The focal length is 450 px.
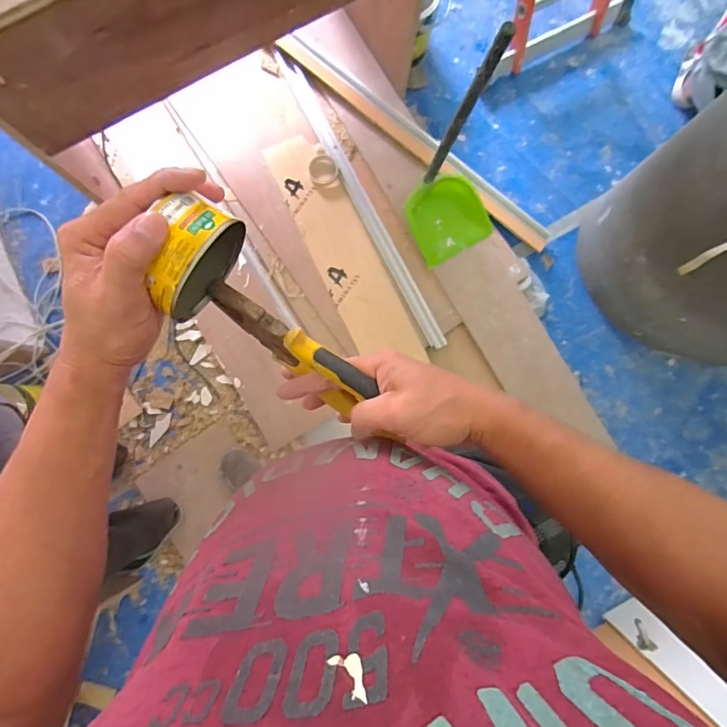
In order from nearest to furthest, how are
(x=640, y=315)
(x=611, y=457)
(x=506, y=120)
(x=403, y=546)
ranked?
(x=403, y=546), (x=611, y=457), (x=640, y=315), (x=506, y=120)

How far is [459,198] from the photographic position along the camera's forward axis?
1285mm

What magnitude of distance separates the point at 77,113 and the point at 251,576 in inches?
37.18

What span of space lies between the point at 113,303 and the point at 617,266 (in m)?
1.260

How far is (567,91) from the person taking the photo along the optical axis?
4.617ft

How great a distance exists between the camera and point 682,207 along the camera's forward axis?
3.163 ft

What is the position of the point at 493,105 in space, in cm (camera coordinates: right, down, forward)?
(39.8, -79.0, 137.9)

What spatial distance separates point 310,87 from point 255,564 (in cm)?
140.7

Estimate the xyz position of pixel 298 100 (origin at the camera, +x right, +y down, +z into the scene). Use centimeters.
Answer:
(-18.8, -76.8, 131.5)

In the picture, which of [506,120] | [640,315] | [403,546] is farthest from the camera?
[506,120]

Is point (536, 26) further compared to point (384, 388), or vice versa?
point (536, 26)

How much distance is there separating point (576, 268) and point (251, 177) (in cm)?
100.0

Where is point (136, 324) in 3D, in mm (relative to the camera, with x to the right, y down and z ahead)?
(-145, -25, 289)

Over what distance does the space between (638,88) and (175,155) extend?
1403 mm

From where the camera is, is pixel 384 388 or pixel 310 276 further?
pixel 310 276

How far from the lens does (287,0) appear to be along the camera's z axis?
86.5 cm

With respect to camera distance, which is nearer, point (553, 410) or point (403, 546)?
point (403, 546)

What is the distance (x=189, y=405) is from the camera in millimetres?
1291

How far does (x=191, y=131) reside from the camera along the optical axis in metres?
1.276

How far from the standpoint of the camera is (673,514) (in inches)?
11.36

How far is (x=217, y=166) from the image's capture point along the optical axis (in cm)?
126.2

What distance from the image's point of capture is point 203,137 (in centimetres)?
127.7

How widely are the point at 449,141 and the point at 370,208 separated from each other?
30.8 centimetres
